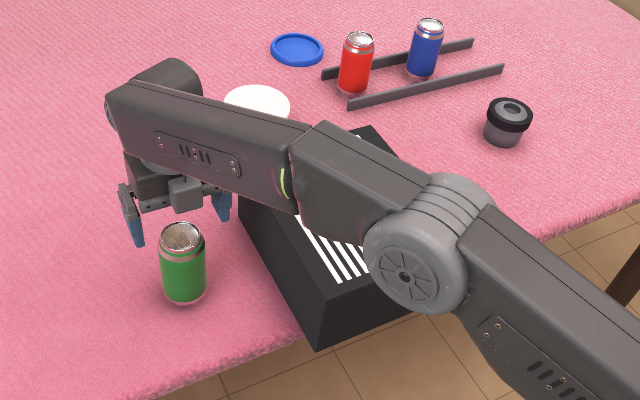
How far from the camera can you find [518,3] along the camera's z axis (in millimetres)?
1528

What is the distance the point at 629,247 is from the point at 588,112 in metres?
0.98

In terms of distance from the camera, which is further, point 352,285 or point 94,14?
point 94,14

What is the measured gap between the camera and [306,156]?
0.42 meters

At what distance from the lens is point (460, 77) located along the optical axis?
1235 millimetres

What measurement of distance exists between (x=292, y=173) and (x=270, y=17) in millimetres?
1005

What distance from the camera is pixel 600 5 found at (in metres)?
1.57

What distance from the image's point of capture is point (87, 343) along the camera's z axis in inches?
30.13

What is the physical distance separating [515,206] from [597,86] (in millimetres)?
463

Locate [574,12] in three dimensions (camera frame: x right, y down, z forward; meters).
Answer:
(0.637, -0.469, 1.526)

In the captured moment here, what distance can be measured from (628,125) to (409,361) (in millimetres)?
808

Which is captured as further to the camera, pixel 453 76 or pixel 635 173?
pixel 453 76

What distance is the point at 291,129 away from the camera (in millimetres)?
446

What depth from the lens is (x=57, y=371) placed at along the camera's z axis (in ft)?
2.41

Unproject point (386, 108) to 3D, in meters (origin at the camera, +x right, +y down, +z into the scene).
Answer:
(0.127, -0.175, 1.169)

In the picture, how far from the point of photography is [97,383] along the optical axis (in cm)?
73.1

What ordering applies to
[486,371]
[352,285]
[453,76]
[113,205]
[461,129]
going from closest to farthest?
[352,285] → [113,205] → [461,129] → [453,76] → [486,371]

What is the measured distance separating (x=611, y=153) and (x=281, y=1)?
78.4cm

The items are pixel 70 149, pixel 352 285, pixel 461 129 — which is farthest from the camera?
pixel 461 129

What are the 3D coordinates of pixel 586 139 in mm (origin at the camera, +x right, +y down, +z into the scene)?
(510, -116, 1167)

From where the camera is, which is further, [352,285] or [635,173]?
[635,173]

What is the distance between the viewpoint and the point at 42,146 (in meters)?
1.00

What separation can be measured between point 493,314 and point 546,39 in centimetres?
120.2
